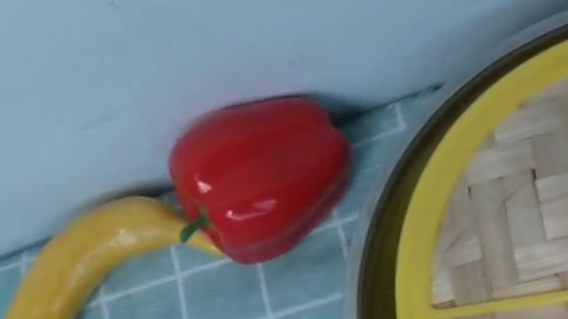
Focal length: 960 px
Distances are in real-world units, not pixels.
measured distance the point at [68, 242] to the point at [520, 101] - 26 cm.
measured distance the point at [481, 105] to the point at [439, 156] - 3 cm.
measured distance the point at [397, 134] to the point at [134, 81] - 15 cm.
